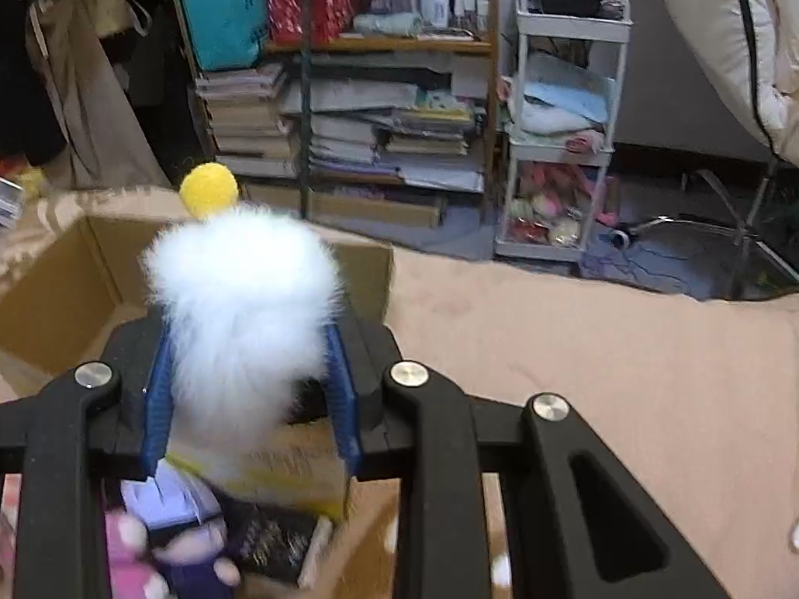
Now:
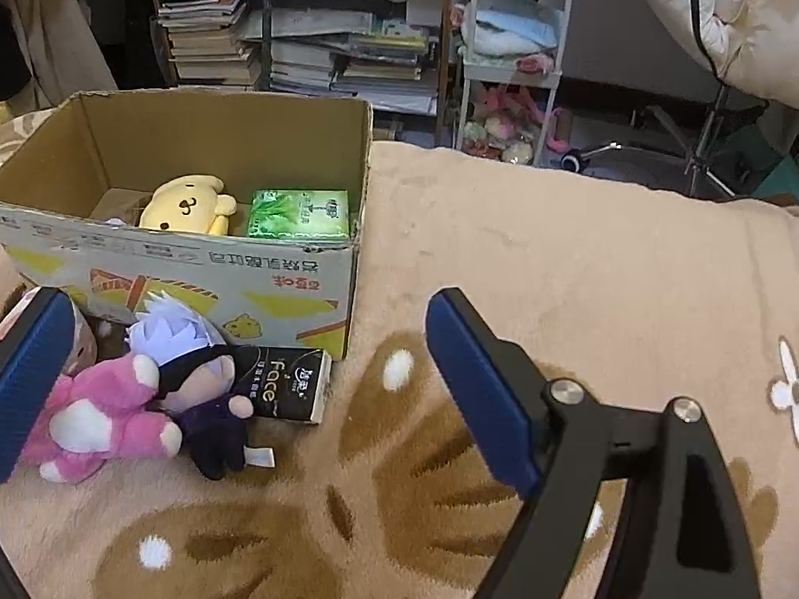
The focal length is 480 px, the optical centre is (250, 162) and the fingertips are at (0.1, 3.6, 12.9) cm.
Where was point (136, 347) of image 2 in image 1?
[128, 505]
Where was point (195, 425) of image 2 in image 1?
[181, 579]
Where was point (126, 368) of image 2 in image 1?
[112, 530]
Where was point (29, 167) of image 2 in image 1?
[26, 300]
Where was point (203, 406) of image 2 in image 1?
[188, 566]
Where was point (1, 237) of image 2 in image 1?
out of view
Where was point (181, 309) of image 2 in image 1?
[174, 477]
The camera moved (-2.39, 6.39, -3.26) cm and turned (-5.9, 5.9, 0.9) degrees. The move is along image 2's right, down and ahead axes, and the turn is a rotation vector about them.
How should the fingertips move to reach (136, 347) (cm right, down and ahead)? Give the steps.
In image 1: (128, 505)
Lens distortion: too large to triangulate
Depth by eye ≈ 25.6 cm
Right of the camera ≈ -6.5 cm
Down from the camera ≈ 10.6 cm
From the fingertips = (right, down, depth) − fingertips = (-6.5, 10.6, 25.6) − (0.1, 3.6, 12.9) = (-6.6, 7.0, 12.7) cm
If I closed now, would that point be between the fingertips? no
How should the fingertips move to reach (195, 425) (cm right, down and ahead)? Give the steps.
In image 1: (181, 579)
Lens distortion: too large to triangulate
Depth by eye ≈ 23.6 cm
Right of the camera ≈ -3.1 cm
Down from the camera ≈ 14.6 cm
From the fingertips = (right, down, depth) − fingertips = (-3.1, 14.6, 23.6) − (0.1, 3.6, 12.9) = (-3.2, 11.0, 10.7) cm
If I closed now, would that point be between the fingertips? no
